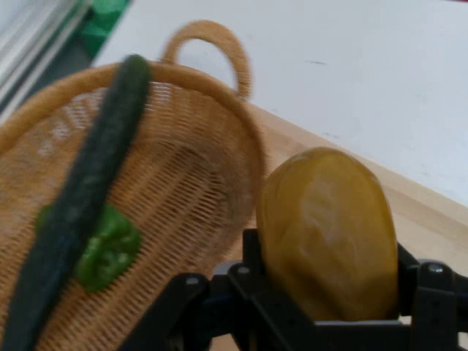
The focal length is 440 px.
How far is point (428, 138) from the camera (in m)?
0.492
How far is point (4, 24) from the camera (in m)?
0.669
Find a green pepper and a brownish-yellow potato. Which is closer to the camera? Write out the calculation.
Green pepper: pixel (109, 247), depth: about 37.8 cm
Brownish-yellow potato: pixel (327, 231), depth: about 14.5 cm
Comparison: 14.5 < 37.8
Answer: brownish-yellow potato
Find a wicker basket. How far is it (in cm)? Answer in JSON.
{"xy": [198, 183], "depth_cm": 45.9}
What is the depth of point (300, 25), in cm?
62.2
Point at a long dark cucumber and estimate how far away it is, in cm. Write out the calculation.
Pixel: (83, 191)
Opposite edges: (56, 196), (99, 217)
Span in the image = sqrt((99 - 56)^2 + (217 - 196)^2) = 48 px
True span: about 3.5 cm
Distance from the camera = focal length * true span / span in the image = 440 * 3.5 / 48 = 32.1 cm
